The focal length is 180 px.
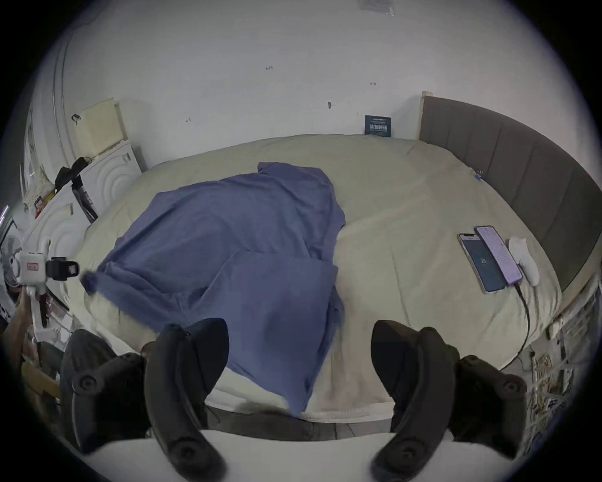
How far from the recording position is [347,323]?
0.205 m

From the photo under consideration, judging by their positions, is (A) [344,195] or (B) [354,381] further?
(A) [344,195]

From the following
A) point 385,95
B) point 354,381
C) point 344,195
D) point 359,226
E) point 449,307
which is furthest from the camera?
point 385,95

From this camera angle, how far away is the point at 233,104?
861 millimetres

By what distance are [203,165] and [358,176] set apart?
706 millimetres

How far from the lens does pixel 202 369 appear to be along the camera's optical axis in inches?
2.46

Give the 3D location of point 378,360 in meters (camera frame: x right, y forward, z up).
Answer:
(0.045, 0.082, -0.069)

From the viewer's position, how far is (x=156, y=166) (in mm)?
1060

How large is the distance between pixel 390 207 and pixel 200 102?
4.292 feet

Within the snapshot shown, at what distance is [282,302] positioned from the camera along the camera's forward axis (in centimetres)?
21.2

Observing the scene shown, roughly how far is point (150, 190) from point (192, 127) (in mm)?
651

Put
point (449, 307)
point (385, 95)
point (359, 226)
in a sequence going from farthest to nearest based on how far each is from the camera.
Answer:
point (385, 95) → point (359, 226) → point (449, 307)

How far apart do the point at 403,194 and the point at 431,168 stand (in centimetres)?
25.7

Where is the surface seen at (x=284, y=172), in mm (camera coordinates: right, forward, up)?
(-43, 442, 180)

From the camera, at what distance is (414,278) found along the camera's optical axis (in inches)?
9.22

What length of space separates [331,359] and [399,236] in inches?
9.32

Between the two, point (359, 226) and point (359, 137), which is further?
point (359, 137)

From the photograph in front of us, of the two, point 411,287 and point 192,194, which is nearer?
point 411,287

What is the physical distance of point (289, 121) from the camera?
0.946 metres

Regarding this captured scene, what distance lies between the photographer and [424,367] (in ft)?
0.154

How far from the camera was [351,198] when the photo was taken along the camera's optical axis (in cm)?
38.1

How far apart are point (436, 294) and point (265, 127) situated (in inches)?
46.92

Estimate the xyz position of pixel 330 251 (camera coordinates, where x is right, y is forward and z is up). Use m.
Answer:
(0.048, 0.286, -0.016)
